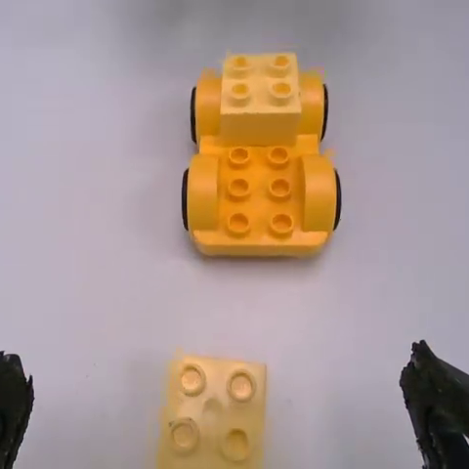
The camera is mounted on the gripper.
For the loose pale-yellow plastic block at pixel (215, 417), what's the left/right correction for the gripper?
0.2 centimeters to the right
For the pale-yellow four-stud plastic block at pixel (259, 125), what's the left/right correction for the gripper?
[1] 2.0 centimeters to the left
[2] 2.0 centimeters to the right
2
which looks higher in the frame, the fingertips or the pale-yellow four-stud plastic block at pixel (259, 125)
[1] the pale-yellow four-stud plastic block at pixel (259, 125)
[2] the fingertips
1
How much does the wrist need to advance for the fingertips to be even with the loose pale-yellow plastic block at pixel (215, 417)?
1.0 centimeters
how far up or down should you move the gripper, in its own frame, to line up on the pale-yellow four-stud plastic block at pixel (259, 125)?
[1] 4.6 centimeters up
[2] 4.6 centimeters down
1
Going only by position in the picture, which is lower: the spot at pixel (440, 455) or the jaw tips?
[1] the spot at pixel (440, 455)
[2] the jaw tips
1
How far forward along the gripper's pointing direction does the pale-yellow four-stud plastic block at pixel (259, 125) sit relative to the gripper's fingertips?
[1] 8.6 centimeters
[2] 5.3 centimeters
1
